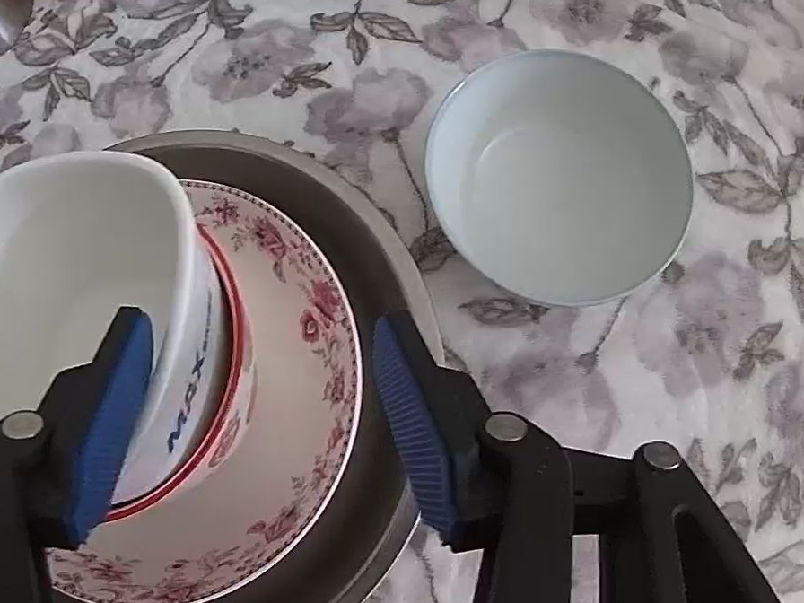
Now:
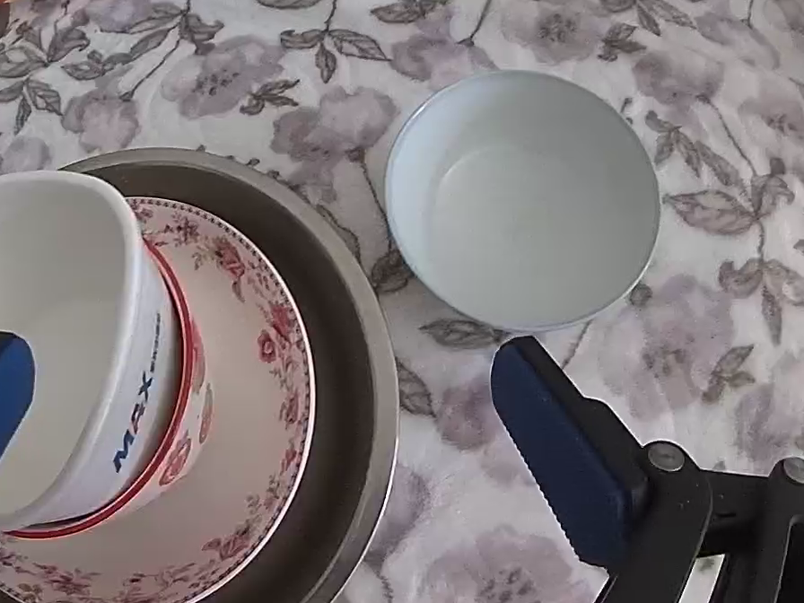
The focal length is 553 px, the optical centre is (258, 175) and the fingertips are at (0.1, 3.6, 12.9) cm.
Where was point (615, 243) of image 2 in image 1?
[650, 220]
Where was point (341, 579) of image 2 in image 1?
[387, 560]
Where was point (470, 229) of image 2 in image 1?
[508, 206]
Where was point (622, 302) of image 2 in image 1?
[656, 280]
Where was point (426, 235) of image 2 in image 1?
[466, 213]
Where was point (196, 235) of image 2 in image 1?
[235, 216]
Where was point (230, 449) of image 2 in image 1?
[273, 430]
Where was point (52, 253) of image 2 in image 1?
[96, 235]
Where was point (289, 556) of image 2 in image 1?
[335, 538]
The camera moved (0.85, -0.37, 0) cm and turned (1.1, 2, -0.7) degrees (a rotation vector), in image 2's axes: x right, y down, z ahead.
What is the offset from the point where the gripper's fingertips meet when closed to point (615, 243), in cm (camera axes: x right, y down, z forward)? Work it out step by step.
Match in image 1: (650, 220)
Lens distortion: too large to triangulate
Estimated depth ≈ 18.8 cm
Right of the camera ≈ 14.4 cm
Down from the camera ≈ 2.7 cm
From the fingertips = (right, down, depth) - fingertips = (14.4, 2.7, 18.8) - (0.1, 3.6, 12.9) = (14.3, -0.9, 5.9) cm
Between the fingers? no
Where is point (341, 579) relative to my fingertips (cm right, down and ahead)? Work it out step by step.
Match in image 1: (387, 560)
Lens distortion: too large to triangulate
Estimated depth ≈ 13.4 cm
Right of the camera ≈ 2.5 cm
Down from the camera ≈ 12.3 cm
From the fingertips = (right, down, depth) - fingertips = (2.5, 12.3, 13.4) - (0.1, 3.6, 12.9) = (2.4, 8.7, 0.5) cm
Between the fingers? no
